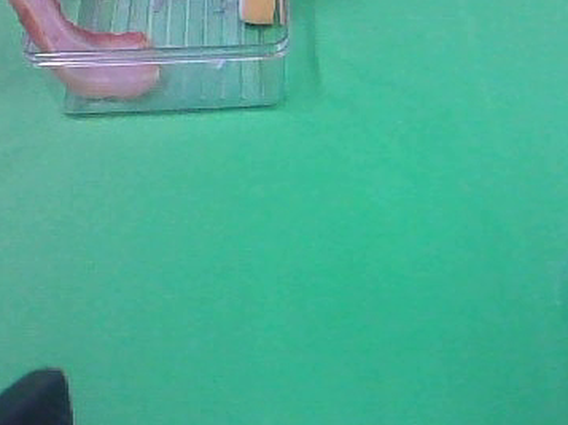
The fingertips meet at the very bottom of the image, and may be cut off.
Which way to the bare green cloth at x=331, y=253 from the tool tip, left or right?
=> Right.
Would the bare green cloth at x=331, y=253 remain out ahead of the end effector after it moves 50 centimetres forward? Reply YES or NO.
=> NO.
